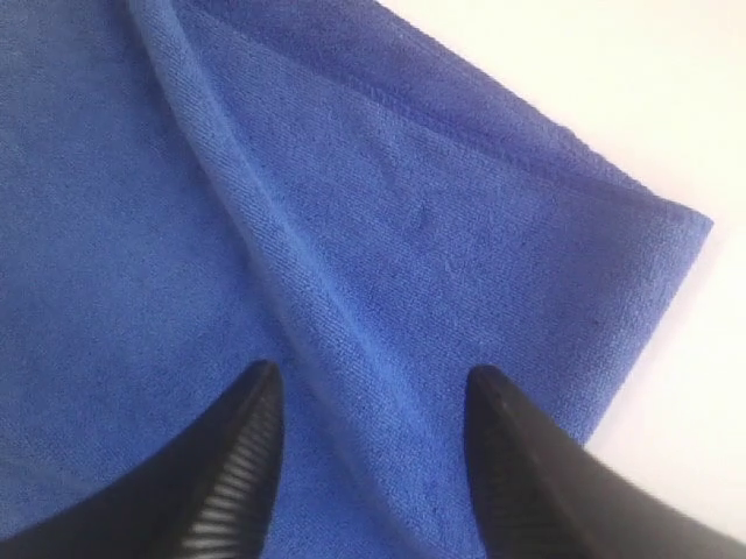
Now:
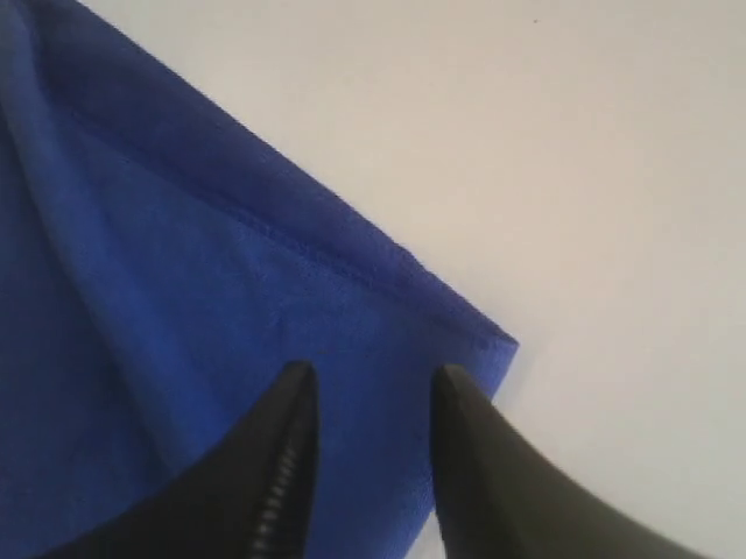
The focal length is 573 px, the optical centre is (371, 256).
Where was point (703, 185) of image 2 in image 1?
out of view
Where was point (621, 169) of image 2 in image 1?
out of view
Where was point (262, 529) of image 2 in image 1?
on the gripper
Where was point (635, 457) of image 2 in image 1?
out of view
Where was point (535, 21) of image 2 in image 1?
out of view
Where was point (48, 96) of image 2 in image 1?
out of view
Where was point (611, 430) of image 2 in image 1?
out of view
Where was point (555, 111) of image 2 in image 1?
out of view
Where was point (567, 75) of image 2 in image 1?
out of view
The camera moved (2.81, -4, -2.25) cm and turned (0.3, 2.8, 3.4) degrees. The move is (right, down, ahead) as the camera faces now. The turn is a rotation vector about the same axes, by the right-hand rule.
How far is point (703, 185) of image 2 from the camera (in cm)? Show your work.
Same point in image 1: out of view, so can't triangulate
Estimated depth ≈ 22.4 cm
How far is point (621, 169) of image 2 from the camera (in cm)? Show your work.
Same point in image 1: out of view, so can't triangulate
Estimated depth ≈ 22.9 cm
